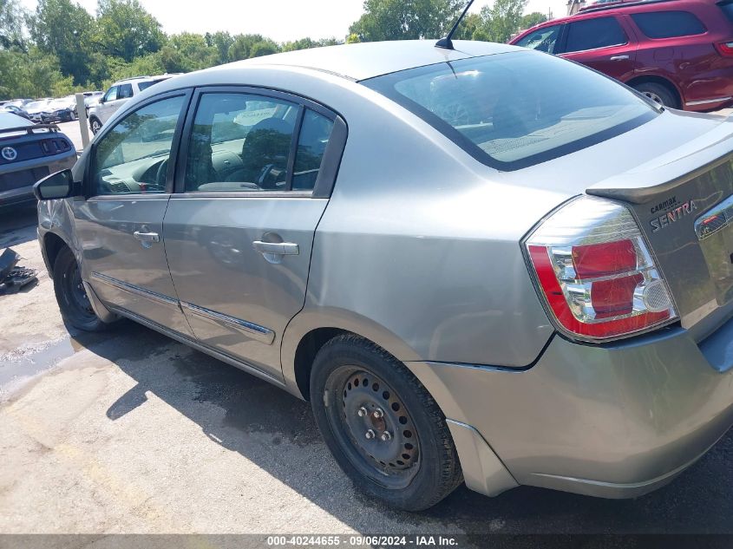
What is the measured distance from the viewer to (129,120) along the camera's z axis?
3.48m

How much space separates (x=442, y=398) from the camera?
1.92 meters

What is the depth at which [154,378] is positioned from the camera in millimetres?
3680

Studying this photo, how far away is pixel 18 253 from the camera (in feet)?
21.9

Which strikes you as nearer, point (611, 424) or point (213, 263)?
point (611, 424)

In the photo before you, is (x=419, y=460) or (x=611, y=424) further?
(x=419, y=460)

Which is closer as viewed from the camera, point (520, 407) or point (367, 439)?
point (520, 407)

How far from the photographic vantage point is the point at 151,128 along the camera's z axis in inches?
130

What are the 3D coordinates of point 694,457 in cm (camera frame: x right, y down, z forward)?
(97, 54, 179)

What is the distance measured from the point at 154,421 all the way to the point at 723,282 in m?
2.72

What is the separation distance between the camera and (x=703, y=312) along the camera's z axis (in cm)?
178

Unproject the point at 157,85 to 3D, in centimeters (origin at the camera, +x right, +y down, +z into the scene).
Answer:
(-113, -102, 326)

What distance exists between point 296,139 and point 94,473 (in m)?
1.82

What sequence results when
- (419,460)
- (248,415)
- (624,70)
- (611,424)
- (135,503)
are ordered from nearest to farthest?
(611,424) < (419,460) < (135,503) < (248,415) < (624,70)

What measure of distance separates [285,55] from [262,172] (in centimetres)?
67

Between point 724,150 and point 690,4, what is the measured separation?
23.1 feet

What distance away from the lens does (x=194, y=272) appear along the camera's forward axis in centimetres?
284

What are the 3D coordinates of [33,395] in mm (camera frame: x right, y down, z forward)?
(-2019, 736, 3662)

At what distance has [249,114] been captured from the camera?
2.70 m

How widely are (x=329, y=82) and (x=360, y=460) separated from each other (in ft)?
5.00

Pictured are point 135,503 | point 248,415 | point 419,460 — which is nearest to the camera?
point 419,460

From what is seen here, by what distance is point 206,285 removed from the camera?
111 inches

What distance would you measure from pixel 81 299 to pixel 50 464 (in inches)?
71.7
